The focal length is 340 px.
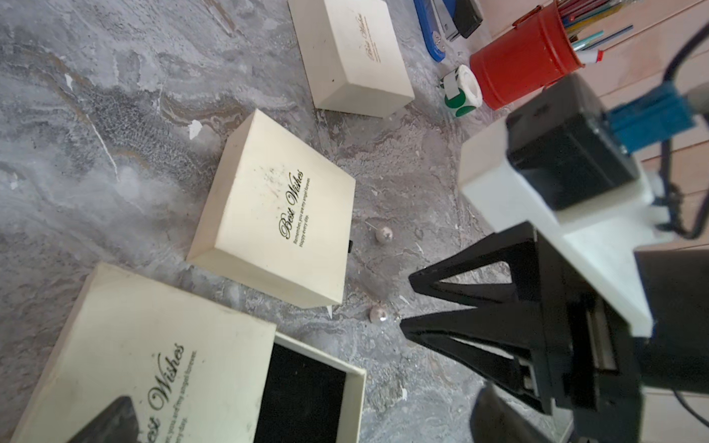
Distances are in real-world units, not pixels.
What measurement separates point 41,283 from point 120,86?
0.319ft

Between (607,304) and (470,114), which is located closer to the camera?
(607,304)

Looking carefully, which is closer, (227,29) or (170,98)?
(170,98)

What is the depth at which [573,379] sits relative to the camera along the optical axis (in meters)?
0.16

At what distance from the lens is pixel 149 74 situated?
0.17 m

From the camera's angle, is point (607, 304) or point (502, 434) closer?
point (502, 434)

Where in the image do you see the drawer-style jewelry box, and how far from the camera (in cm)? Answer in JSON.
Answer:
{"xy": [143, 318], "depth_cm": 11.3}

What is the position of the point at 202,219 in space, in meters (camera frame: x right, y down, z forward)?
(-0.081, -0.001, 0.169)

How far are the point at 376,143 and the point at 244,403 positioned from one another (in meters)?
0.23

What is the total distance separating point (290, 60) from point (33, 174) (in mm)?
184

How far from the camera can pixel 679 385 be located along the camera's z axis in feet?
0.50

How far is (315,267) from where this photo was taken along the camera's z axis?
0.583 feet

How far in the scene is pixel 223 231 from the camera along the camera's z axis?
0.472ft

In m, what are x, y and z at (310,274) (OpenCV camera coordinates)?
(-0.024, 0.025, 0.174)

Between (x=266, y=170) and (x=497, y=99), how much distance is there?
0.47 m

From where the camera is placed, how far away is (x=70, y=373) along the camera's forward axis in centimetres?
9.5

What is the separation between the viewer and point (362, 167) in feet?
0.94

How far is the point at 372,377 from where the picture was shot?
23.7 cm
